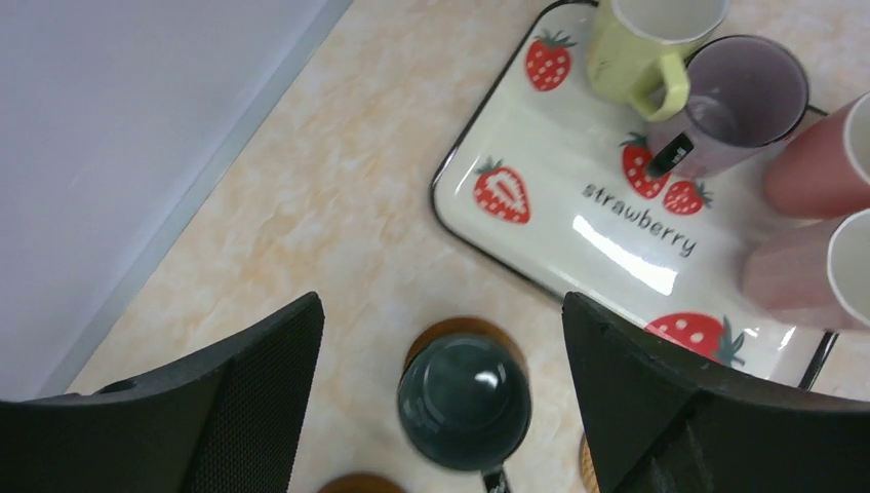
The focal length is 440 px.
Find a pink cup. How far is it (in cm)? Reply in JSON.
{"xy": [807, 267], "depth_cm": 28.6}
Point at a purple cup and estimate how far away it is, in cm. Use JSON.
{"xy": [744, 110], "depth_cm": 37.6}
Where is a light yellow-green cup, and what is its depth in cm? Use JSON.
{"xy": [647, 31], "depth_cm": 32.0}
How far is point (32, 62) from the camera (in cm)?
27.1
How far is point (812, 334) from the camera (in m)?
0.367
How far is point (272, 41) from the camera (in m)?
0.424
